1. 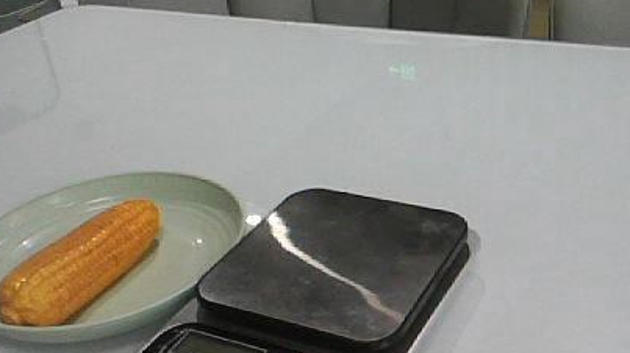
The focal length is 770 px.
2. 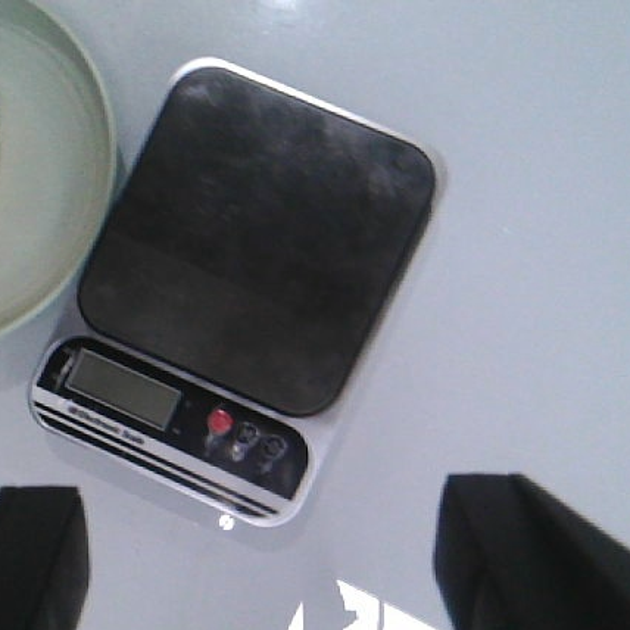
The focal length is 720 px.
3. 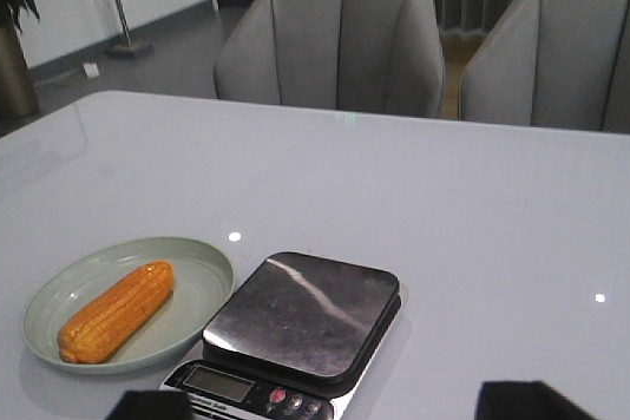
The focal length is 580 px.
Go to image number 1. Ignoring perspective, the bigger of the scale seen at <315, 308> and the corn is the scale.
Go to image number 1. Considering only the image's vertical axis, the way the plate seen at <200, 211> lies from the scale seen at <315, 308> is up.
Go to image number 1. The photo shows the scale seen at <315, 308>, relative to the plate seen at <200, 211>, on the right.
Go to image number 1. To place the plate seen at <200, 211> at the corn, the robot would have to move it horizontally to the left in the image.
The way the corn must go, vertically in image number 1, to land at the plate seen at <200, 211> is up.
